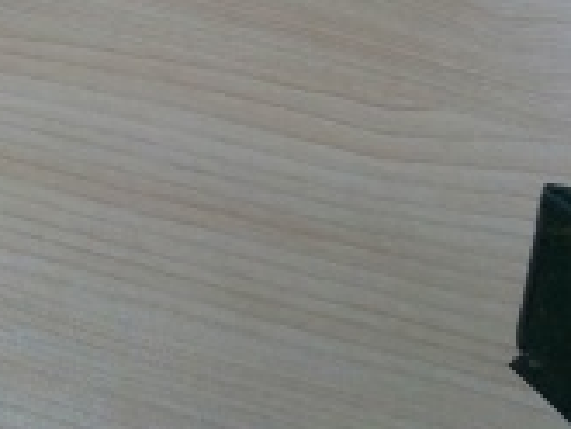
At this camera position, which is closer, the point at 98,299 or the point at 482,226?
the point at 98,299

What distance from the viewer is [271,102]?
203 mm

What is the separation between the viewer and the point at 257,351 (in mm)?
157

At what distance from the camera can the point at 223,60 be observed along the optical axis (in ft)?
0.69

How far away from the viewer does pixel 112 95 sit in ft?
0.65

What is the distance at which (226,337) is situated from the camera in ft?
0.52

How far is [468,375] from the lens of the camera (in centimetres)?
16.0

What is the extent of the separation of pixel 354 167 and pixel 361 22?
0.192 ft

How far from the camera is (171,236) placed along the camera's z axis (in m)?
0.17

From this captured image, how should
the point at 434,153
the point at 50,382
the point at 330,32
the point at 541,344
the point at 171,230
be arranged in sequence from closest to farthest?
the point at 541,344 < the point at 50,382 < the point at 171,230 < the point at 434,153 < the point at 330,32

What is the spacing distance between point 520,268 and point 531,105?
5.5cm

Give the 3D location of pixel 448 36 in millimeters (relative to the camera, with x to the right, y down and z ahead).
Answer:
(46, -52, 227)

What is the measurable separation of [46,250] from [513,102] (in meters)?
0.13

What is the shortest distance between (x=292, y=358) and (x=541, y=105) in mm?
104

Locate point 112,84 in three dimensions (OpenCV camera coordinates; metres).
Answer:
(-0.048, -0.036, 0.201)

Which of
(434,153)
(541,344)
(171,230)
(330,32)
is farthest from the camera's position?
(330,32)

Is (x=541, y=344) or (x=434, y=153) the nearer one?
(x=541, y=344)

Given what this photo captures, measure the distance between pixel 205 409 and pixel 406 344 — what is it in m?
0.04

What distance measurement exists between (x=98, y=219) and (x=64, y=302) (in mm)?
23

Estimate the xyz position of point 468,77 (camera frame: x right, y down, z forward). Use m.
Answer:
(0.049, -0.038, 0.217)

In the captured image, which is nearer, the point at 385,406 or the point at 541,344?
the point at 541,344

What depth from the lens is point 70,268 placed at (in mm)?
163

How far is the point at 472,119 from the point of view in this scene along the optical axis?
0.21 metres
